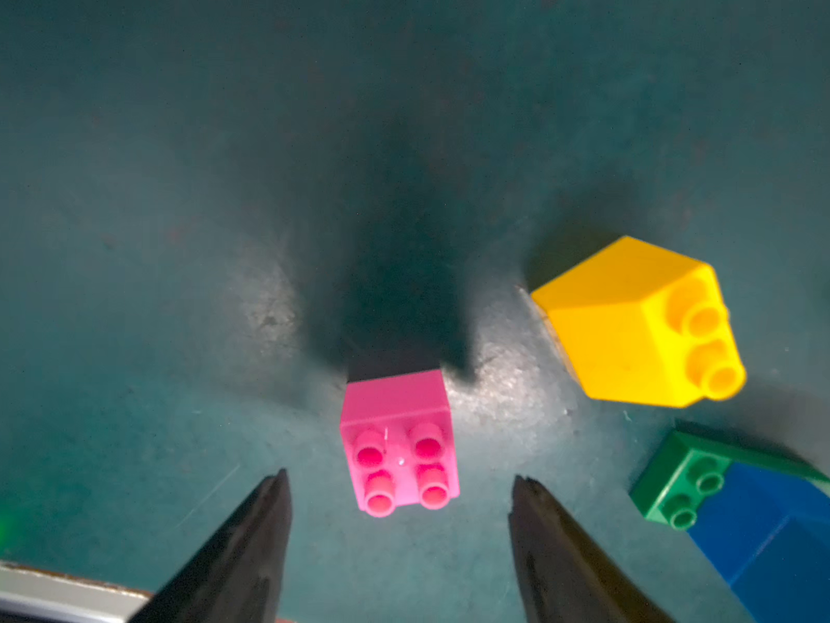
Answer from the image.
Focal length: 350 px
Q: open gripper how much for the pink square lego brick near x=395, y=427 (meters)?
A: 0.030 m
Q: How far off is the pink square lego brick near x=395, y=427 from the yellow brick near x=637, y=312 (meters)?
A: 0.066 m
